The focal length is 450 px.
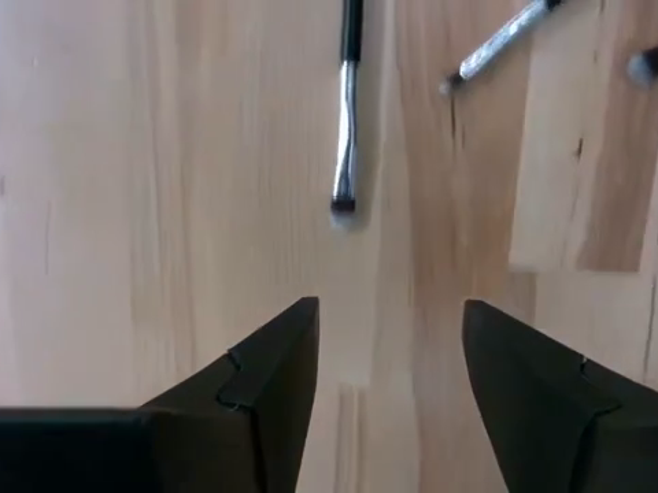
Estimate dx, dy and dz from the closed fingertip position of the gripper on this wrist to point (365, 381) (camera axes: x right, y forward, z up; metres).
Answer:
(-0.003, 0.050, -0.028)

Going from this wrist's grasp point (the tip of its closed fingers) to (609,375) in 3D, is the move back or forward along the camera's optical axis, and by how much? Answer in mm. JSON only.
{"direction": "back", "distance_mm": 43}

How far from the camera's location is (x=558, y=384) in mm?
64

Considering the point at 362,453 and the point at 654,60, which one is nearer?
the point at 654,60

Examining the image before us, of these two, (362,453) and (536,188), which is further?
(362,453)

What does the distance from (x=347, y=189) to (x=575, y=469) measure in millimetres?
104

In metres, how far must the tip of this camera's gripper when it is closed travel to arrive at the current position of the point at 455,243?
0.05

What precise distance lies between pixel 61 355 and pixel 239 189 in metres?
0.09

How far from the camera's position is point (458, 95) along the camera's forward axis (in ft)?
0.46

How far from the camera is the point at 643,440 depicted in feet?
0.15

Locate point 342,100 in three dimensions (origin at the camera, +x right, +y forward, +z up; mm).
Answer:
(4, 142, 47)

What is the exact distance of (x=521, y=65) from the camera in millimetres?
136

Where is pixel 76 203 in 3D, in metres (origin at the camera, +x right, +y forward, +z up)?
(-0.087, 0.157, 0.015)

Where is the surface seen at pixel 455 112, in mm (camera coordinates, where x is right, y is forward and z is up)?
(41, 140, 43)

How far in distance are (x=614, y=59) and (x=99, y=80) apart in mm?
165

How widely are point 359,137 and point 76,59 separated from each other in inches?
3.80

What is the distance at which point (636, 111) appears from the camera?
0.443 feet

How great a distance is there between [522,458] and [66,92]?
16.8 centimetres

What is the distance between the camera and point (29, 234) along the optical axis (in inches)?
6.32

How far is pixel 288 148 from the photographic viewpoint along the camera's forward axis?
0.483 ft

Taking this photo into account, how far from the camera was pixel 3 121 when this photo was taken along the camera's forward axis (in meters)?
0.15

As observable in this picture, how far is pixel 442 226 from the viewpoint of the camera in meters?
0.15

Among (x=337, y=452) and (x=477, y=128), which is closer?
(x=477, y=128)

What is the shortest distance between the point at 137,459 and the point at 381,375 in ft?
0.42

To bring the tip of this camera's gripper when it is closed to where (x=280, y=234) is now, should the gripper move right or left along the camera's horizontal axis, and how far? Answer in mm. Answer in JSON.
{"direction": "left", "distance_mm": 32}
